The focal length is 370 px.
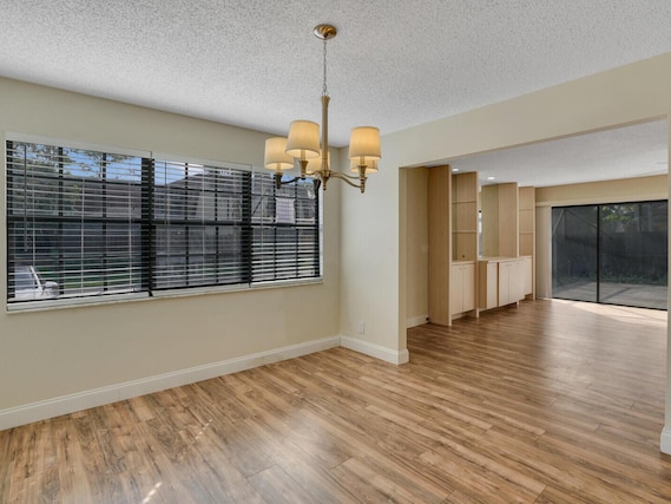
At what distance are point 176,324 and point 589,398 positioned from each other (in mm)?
3718

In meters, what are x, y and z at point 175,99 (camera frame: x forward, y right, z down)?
(3.16, -1.35, -1.28)

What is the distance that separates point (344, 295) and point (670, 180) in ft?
10.7

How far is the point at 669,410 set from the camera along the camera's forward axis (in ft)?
7.39

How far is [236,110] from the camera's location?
134 inches

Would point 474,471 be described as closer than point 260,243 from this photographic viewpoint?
Yes

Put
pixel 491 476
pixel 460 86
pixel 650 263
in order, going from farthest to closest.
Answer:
pixel 650 263
pixel 460 86
pixel 491 476

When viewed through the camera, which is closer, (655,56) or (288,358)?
(655,56)

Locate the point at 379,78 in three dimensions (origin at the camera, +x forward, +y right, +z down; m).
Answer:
(2.67, 0.32, -1.26)

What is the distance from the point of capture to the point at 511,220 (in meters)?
7.35

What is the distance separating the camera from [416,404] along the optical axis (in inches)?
119

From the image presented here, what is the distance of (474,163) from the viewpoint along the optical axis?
18.0 ft

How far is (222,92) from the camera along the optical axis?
9.82 feet

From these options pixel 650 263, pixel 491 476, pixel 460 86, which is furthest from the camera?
pixel 650 263

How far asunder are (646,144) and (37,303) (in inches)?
251

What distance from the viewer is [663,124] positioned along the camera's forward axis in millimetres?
3522

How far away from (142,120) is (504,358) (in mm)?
4404

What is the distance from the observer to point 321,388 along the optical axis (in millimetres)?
3382

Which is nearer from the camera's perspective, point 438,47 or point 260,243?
point 438,47

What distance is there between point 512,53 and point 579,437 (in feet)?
8.47

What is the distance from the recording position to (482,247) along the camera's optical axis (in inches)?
312

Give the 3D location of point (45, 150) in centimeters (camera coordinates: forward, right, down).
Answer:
(291, -222, -78)

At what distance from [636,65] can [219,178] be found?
137 inches
